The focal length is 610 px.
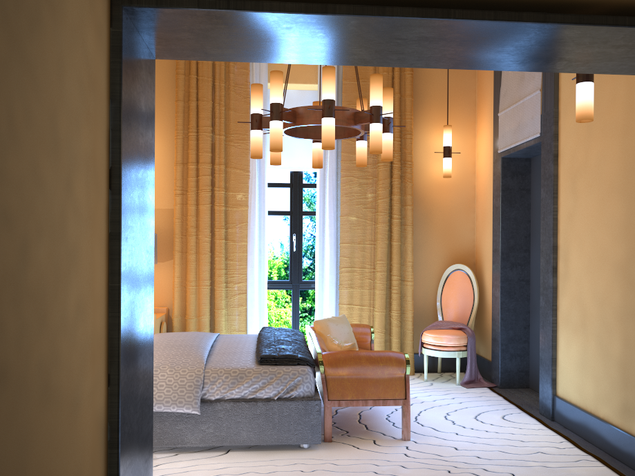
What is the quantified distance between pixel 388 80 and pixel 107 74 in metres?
4.56

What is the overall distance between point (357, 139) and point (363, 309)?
2.09 meters

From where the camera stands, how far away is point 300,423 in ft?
12.7

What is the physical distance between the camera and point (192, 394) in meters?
3.78

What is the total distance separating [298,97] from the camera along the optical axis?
21.7ft

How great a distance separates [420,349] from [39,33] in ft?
17.0

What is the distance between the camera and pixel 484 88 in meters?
6.31

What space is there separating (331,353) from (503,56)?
2232mm

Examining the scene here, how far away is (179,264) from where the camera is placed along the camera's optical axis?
6.08 metres

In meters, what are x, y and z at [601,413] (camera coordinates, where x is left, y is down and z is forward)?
(-1.86, 1.15, 3.97)

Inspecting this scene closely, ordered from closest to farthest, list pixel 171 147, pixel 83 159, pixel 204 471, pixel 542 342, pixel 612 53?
pixel 83 159 < pixel 612 53 < pixel 204 471 < pixel 542 342 < pixel 171 147

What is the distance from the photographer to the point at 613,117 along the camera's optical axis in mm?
3882

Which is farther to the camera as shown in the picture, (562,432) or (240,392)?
(562,432)

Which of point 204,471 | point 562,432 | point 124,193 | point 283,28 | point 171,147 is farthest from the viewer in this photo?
point 171,147

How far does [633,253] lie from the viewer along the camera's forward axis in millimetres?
3645

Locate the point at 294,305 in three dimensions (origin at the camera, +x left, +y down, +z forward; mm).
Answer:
(253, 724, 6608)

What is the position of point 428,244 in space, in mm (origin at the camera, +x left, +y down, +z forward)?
(-1177, 66, 6463)

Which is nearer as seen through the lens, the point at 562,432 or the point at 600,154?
the point at 600,154

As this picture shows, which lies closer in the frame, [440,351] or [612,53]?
[612,53]

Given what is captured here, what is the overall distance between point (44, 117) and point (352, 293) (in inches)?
195

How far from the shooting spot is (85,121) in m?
1.80

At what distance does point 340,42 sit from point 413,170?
4.15 metres

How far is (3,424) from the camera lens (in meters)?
1.25
